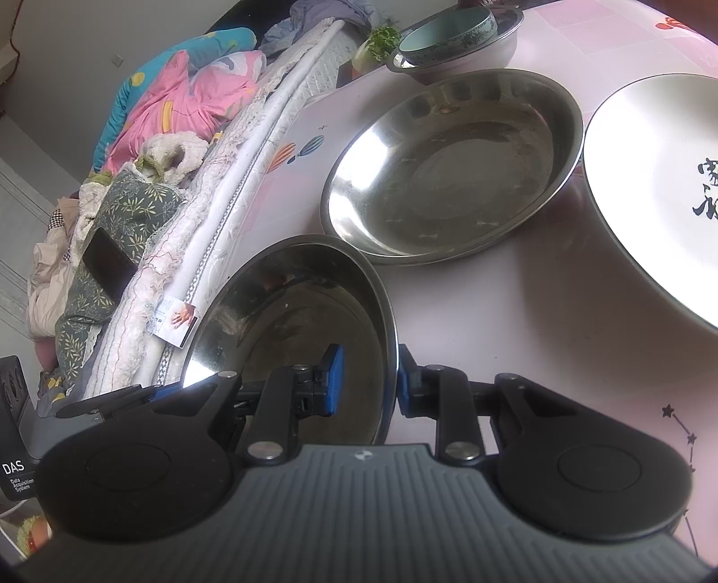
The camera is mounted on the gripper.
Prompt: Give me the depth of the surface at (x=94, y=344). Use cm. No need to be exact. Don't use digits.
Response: forty-eight centimetres

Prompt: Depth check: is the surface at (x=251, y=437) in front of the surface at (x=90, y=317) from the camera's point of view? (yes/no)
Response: yes

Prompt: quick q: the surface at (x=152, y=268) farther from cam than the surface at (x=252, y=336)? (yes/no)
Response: yes

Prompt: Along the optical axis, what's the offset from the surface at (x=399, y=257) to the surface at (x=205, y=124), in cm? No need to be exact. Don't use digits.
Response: fifty-seven centimetres

